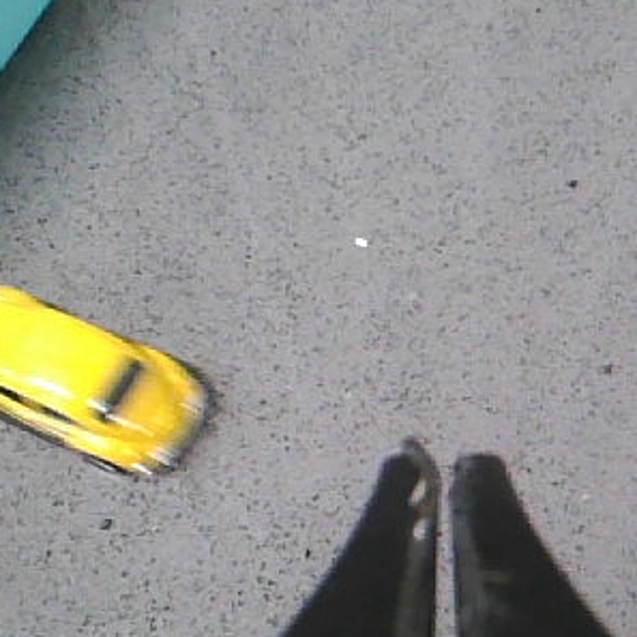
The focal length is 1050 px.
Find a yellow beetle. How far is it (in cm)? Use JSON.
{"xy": [99, 393], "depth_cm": 38.4}
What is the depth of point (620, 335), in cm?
43.6
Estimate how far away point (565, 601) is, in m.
0.083
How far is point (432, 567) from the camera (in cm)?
9.1
